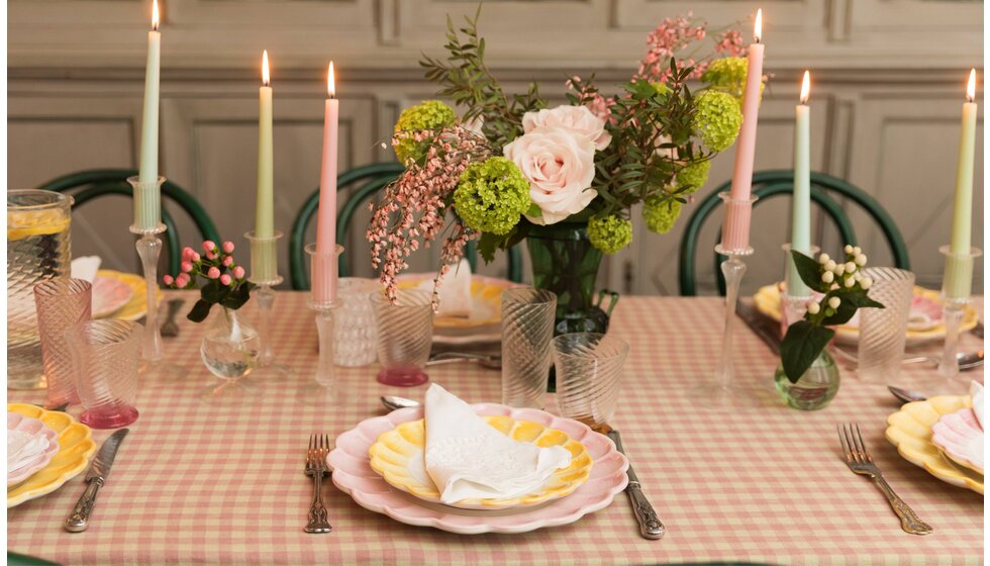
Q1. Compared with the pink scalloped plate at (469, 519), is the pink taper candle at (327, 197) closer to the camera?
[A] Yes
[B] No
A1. B

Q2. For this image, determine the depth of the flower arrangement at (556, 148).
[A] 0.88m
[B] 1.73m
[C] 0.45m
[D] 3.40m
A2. B

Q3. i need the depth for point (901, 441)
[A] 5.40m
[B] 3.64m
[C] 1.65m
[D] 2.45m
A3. C

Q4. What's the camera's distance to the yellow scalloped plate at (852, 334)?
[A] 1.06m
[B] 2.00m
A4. B

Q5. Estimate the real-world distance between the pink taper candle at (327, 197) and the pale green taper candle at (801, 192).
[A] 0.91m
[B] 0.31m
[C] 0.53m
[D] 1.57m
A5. C

